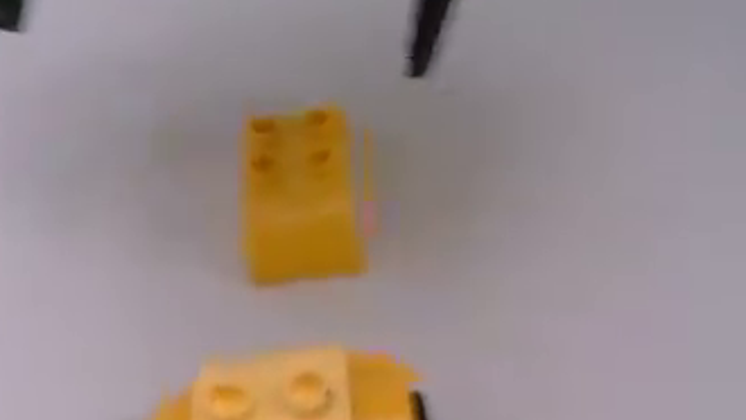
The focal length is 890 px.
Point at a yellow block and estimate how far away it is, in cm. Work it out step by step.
Location: (304, 195)
Edges: (241, 202), (355, 189)
Apparent span = √((355 - 241)² + (202 - 189)²) = 115 px
Real span ≈ 3.2 cm
Depth = focal length × real span / apparent span = 890 × 3.2 / 115 = 24.8 cm
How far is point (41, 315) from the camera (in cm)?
25.5
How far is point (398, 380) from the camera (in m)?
0.185
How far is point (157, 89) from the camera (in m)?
0.316
